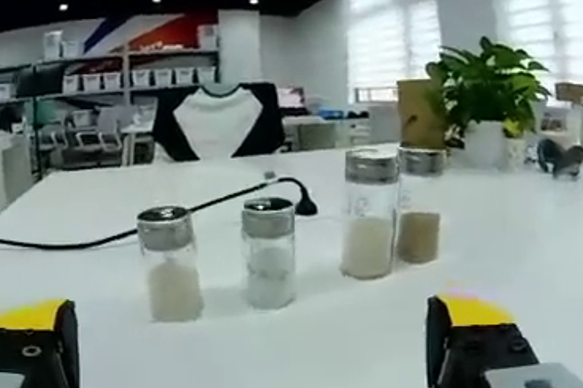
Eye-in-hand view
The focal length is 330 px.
1. Edge to edge, how wide is the small shaker at pixel <266, 219>?
0.040m
2. Pick the farther one: the small shaker at pixel <266, 219> or the potted plant at pixel <491, 89>.
the potted plant
3. Give me the depth of the seasoning bottle at pixel <165, 230>.
0.233m
4. Length of the straight line joining the seasoning bottle at pixel <165, 230> and the potted plant at pixel <491, 89>?
0.871m
